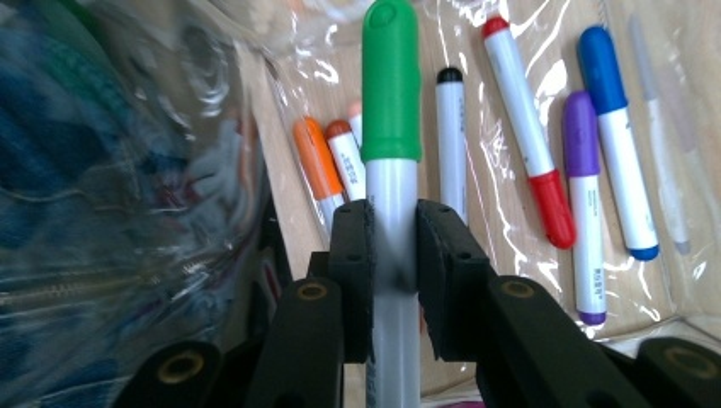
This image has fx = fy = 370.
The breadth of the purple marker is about 1.4 centimeters.
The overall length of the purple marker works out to 13.4 centimeters.
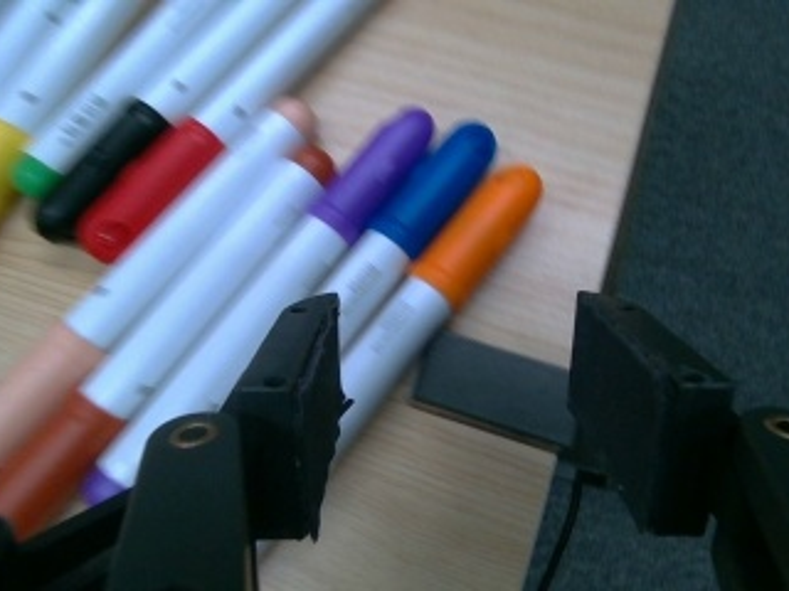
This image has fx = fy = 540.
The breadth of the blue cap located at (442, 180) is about 1.6 centimeters.
